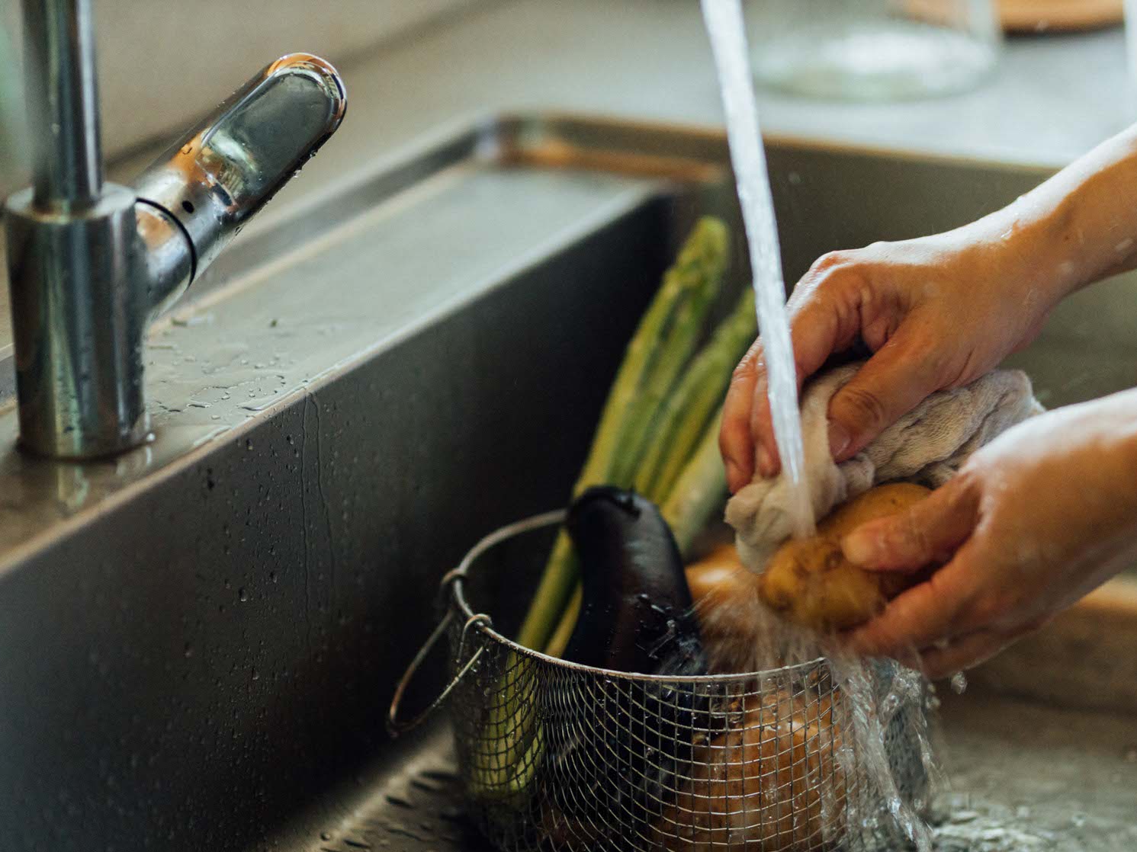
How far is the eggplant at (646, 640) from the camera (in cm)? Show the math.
Edges: (620, 487), (598, 812)
Real span ≈ 10.7 cm
Span in the image = √((620 - 598)² + (812 - 487)²) = 326 px
Focal length ≈ 3350 px
Depth = focal length × real span / span in the image = 3350 × 10.7 / 326 = 110.0 cm
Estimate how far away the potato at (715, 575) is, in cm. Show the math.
Edges: (695, 605), (753, 576)
Real span ≈ 2.2 cm
Span in the image = √((753 - 695)² + (605 - 576)²) = 65 px
Depth = focal length × real span / span in the image = 3350 × 2.2 / 65 = 113.4 cm
